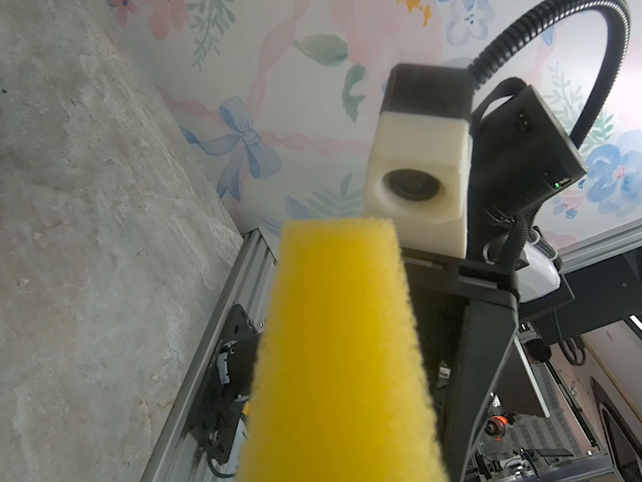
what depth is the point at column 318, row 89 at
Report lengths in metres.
Approximately 0.677 metres.
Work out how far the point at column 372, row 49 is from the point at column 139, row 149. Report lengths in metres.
approx 0.380 metres
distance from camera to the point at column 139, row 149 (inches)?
Maybe 20.9 inches.
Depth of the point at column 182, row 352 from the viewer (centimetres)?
48.2 centimetres or so.
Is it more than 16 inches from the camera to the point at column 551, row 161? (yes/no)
no
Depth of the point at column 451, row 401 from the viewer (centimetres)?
It's 15.2 centimetres away.
